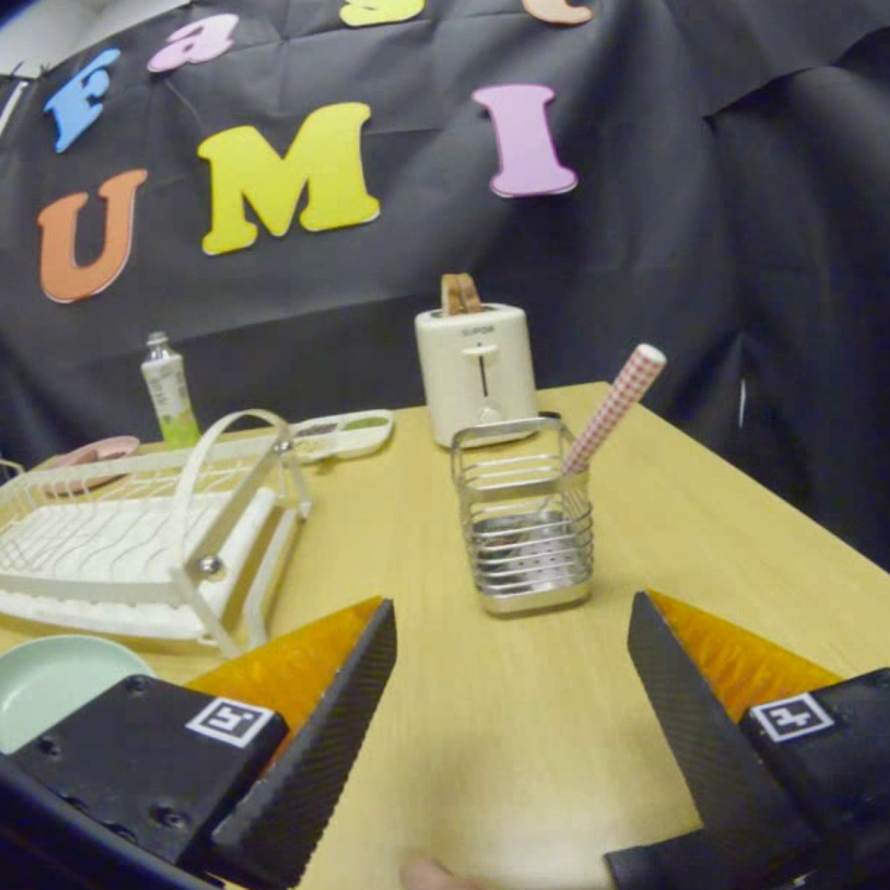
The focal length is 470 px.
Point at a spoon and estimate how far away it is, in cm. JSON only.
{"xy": [613, 409], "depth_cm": 20.7}
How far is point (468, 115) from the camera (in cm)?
70.1
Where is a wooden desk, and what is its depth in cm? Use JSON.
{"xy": [766, 540], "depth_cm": 31.1}
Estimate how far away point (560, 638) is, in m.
0.243
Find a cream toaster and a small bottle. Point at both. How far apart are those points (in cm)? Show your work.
Cream toaster: at (475, 371), depth ≈ 49.6 cm
Small bottle: at (167, 390), depth ≈ 52.5 cm
Gap across the image ≈ 44.1 cm
Depth gap = 52.5 − 49.6 = 2.9 cm
Total distance = √(gap across the image² + depth gap²) = √(44.1² + 2.9²) = 44.2 cm
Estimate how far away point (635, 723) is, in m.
0.171
